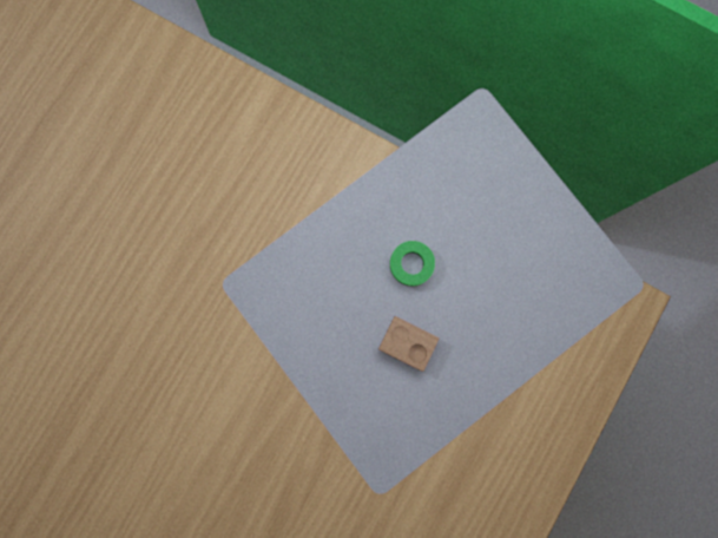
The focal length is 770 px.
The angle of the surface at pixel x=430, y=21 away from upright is 0 degrees.
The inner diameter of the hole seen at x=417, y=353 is 2.5 cm.
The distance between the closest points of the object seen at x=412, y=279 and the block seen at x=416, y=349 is 4.7 cm.
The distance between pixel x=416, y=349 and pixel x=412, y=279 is 9.8 cm.
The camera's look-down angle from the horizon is 83 degrees.
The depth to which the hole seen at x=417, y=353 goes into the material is 1.0 cm.
